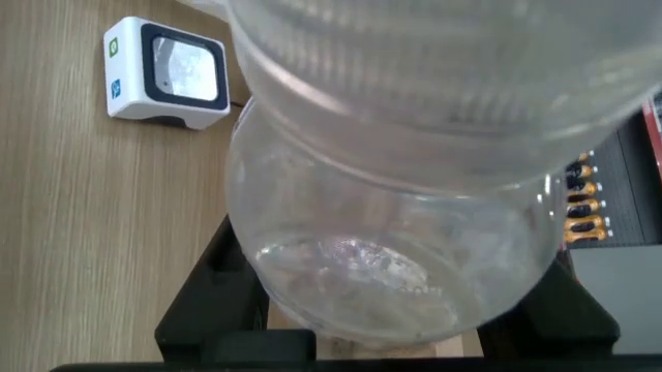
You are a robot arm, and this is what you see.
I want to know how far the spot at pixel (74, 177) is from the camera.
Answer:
Roughly 32.3 cm
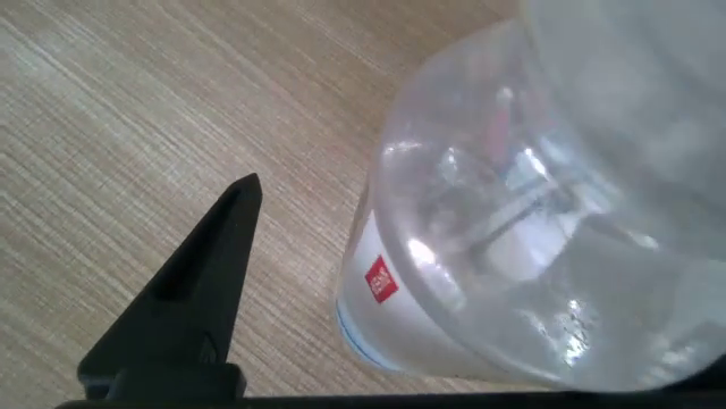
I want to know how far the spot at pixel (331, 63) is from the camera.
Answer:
Roughly 24.0 cm
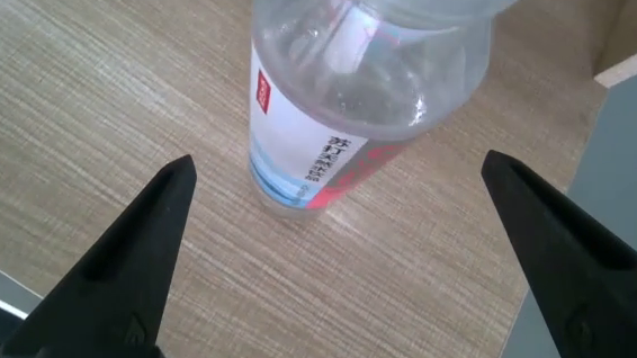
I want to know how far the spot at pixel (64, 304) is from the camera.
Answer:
Roughly 6.4 cm
